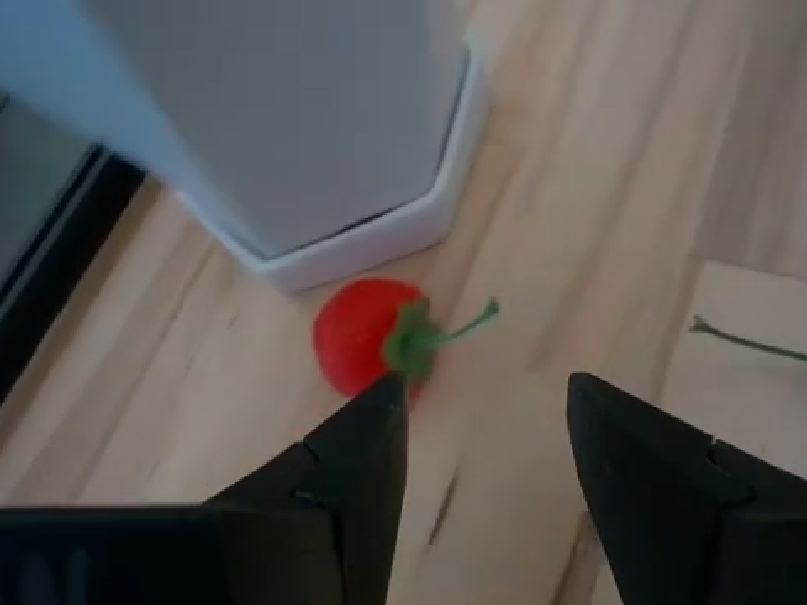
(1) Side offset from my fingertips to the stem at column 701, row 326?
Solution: Right 6.8 cm.
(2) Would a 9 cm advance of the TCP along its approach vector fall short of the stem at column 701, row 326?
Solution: No.
